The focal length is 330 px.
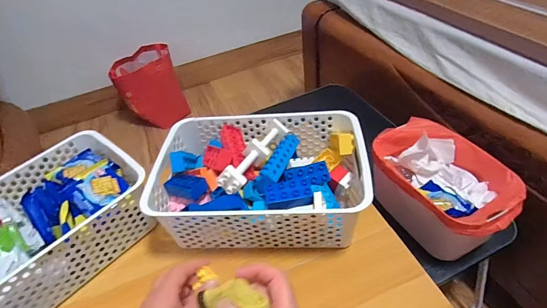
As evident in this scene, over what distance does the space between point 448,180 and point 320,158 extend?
0.326m

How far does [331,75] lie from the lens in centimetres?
128.3

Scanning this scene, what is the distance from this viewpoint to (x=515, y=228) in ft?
2.314

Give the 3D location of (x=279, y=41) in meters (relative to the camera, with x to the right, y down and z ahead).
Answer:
(0.038, -0.683, 2.040)

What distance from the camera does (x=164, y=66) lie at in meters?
1.579

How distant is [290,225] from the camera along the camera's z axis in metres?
0.452

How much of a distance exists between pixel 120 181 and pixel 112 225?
0.070 m

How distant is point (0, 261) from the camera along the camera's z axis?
0.423m

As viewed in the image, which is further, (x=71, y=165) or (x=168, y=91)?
(x=168, y=91)

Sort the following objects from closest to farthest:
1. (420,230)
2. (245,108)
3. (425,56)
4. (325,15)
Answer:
(420,230) < (425,56) < (325,15) < (245,108)

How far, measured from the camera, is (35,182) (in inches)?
22.04

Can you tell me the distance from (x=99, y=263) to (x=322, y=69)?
1.054 metres

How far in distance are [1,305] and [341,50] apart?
1.127 m

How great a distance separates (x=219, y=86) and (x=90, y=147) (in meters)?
1.399

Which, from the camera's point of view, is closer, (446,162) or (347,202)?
(347,202)

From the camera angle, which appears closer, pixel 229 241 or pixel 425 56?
pixel 229 241

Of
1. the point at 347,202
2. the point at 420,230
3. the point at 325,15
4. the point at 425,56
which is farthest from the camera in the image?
the point at 325,15

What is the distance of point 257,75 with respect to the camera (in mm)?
2005

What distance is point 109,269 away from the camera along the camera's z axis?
0.522 metres

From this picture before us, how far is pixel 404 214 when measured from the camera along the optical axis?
68.6 cm

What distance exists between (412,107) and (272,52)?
126.8 cm

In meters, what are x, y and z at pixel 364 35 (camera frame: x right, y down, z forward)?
(0.292, -0.382, 1.079)

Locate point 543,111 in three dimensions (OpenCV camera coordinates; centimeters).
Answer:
(53.2, -8.4, 65.8)
